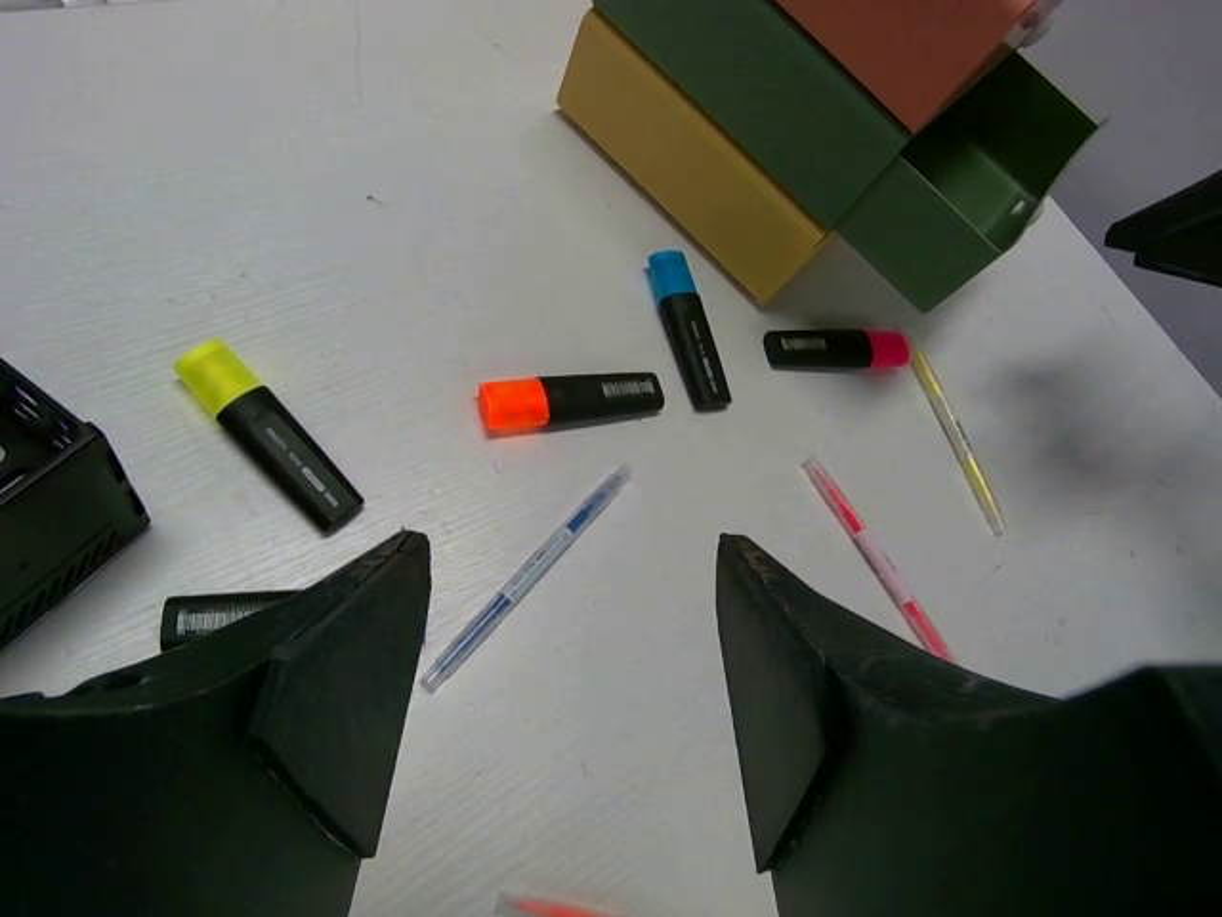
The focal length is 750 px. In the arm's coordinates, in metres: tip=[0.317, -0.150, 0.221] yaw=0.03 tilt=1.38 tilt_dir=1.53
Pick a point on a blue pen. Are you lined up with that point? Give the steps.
Blue pen: at (493, 612)
Going straight down, the gripper lands at: (421, 716)
Error right in the picture ≈ 0.027 m
Error up in the picture ≈ 0.048 m
Picture right, in the arm's axes = (cos(yaw), sin(yaw)) = (cos(0.03), sin(0.03)) = (1.000, 0.030)
Picture up, in the arm's axes = (-sin(yaw), cos(yaw)) = (-0.030, 1.000)
Move = error right × picture right + error up × picture up = 0.027 × (1.000, 0.030) + 0.048 × (-0.030, 1.000) = (0.026, 0.049) m
Goal = tip + move = (0.317, -0.150) + (0.026, 0.049) = (0.343, -0.101) m
Distance to move = √(0.026² + 0.049²) = 0.055 m
Lined up (within 0.02 m)? 0.055 ≥ 0.02, so no
